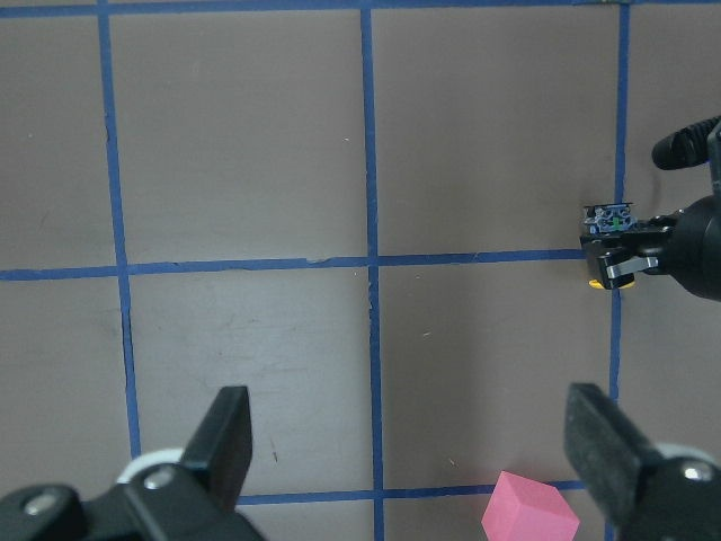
<question>how far away is pixel (678, 141) from the camera in this shot
No need to be exact. Reply in plain English.</question>
<answer>Estimated at 35 centimeters.</answer>
<question>What distance separates pixel (177, 354) from the camera? No need to be exact. Reply in plain English.</question>
<answer>51 centimeters.</answer>
<question>What's the 3D distance pixel (303, 307) to pixel (177, 354)? No need to be exact. Reply in plain English.</question>
<answer>About 13 centimeters apart.</answer>
<question>Tell me the distance from the camera to pixel (303, 307). No need to be exact. Reply in plain English.</question>
<answer>I'd say 51 centimeters.</answer>
<question>i need the depth for pixel (435, 413)
No need to be exact. Reply in plain English.</question>
<answer>The camera is 52 centimeters from pixel (435, 413).</answer>
<question>How far do you reckon pixel (295, 440) is from pixel (562, 507)? No need to be exact. Reply in plain English.</question>
<answer>I get 26 centimeters.</answer>
<question>In this photo, does pixel (562, 507) lie less than 20 centimeters from the point the shot was taken from? Return a boolean.</question>
<answer>False</answer>
